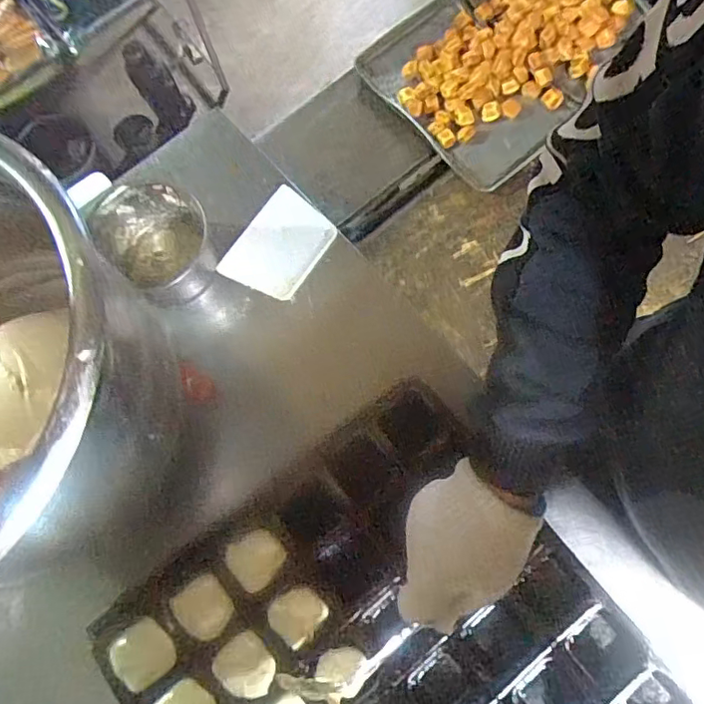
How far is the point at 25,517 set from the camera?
0.316 m

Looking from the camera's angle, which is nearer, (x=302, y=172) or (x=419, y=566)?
(x=419, y=566)

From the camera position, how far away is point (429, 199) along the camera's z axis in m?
1.438

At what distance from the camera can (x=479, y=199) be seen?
1419mm

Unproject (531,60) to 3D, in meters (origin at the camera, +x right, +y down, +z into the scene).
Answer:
(0.489, -0.790, 1.496)

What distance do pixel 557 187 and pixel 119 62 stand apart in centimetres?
199.6

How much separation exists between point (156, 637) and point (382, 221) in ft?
3.701

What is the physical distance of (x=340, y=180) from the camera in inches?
58.13

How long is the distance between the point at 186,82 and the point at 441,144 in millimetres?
1227

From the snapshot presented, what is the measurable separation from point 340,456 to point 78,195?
1.004 m

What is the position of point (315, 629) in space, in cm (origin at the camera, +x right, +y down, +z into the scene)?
(-3.2, 25.1, 50.6)

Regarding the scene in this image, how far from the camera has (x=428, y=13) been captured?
4.988ft

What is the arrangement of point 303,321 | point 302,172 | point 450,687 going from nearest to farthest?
point 450,687 < point 303,321 < point 302,172

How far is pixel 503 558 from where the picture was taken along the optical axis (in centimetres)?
40.1

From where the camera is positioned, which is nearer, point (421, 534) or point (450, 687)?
point (421, 534)

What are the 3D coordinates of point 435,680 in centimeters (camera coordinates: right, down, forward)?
(7.5, 29.3, 49.3)

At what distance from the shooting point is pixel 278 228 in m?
0.647

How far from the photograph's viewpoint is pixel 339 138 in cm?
150.0

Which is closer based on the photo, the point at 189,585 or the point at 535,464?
the point at 535,464

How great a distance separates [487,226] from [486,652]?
3.610ft

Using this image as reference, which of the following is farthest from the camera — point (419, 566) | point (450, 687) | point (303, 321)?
point (303, 321)

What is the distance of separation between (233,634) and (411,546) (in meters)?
0.204

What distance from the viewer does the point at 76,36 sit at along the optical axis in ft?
5.724
